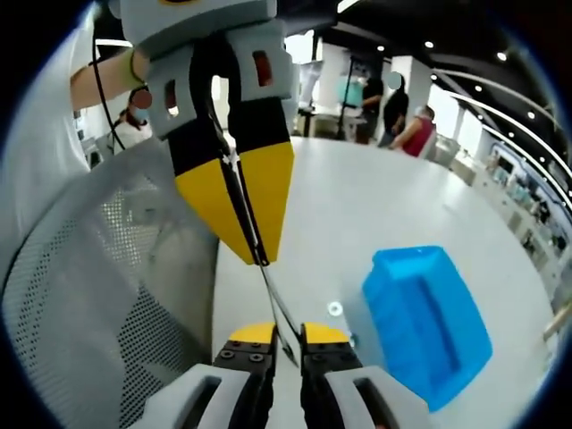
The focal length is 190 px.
Tell me how far into the scene the surface at 216,206 sits, measured from the camera. Use a full sentence.
Answer:
Measured from the camera, the surface at 216,206 is 6.9 cm away.
Please tell me the depth of the surface at 388,223 as seen from the camera. Use a full sentence.
Answer:
Looking through the camera, the surface at 388,223 is about 30.8 cm away.
Can you tell how far the surface at 364,160 is from the camera? Use a full sentence.
Answer:
The camera's distance to the surface at 364,160 comes out to 56.1 cm.
Compared with the surface at 395,349, is the surface at 337,273 farther from the camera?
Answer:
yep
Distance to the surface at 340,308 exceeds distance to the surface at 286,67 by how much? Use a full sentence.
Answer:
In this image, the surface at 340,308 is behind the surface at 286,67 by roughly 12.5 cm.
